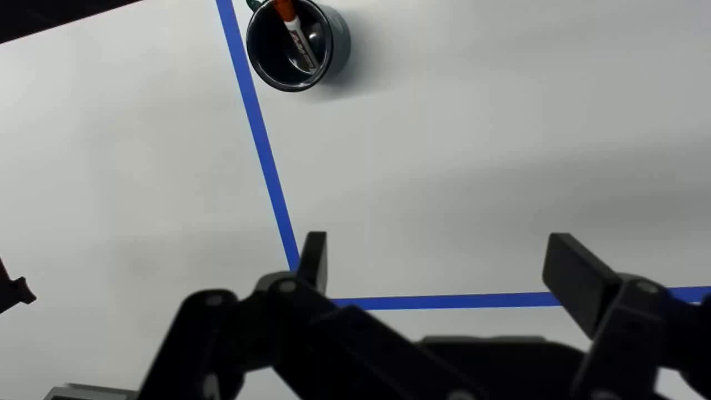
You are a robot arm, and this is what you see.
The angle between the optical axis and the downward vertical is 26 degrees.
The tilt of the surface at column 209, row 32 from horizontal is 0 degrees.
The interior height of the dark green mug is 0.08 meters.
